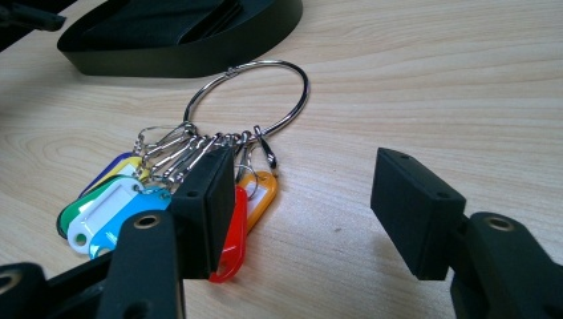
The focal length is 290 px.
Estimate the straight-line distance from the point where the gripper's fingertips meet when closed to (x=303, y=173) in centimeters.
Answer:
3.5

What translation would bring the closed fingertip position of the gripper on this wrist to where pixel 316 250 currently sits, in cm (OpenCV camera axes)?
(0.6, 3.2, 0.8)

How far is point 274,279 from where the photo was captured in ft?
0.387

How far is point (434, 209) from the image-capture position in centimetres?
6.8

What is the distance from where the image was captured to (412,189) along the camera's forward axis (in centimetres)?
7.6

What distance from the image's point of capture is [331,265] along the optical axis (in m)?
0.115

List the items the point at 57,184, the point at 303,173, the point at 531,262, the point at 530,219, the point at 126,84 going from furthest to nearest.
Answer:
the point at 126,84 → the point at 57,184 → the point at 303,173 → the point at 530,219 → the point at 531,262

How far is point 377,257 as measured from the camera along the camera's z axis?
11.2 cm

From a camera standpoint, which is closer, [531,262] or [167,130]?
[531,262]

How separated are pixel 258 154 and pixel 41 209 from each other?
0.153m

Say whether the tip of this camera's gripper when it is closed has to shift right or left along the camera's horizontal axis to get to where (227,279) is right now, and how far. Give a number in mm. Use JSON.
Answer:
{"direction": "left", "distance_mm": 30}

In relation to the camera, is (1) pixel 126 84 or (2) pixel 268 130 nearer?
(2) pixel 268 130

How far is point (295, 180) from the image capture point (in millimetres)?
146

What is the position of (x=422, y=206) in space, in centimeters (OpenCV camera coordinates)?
(3.5, 1.2, 7.2)

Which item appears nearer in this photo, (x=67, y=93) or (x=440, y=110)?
(x=440, y=110)

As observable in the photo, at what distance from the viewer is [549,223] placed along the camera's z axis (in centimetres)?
10.3

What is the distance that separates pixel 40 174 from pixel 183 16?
0.183 m

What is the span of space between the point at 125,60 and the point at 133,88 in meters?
0.025

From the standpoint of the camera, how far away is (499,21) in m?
0.177

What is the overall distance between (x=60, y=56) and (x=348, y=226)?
1.452 ft

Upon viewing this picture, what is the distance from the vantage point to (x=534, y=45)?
0.517 ft

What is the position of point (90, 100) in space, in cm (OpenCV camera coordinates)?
(-18.0, -5.6, 27.2)

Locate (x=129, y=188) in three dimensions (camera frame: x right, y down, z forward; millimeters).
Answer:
(-82, 16, 155)

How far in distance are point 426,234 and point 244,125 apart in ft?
0.440

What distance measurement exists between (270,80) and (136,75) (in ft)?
0.481

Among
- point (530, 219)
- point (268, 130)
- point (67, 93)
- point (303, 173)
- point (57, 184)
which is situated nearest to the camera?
point (530, 219)

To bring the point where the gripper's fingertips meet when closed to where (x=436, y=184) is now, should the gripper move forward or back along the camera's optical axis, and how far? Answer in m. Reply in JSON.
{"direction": "back", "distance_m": 0.039}
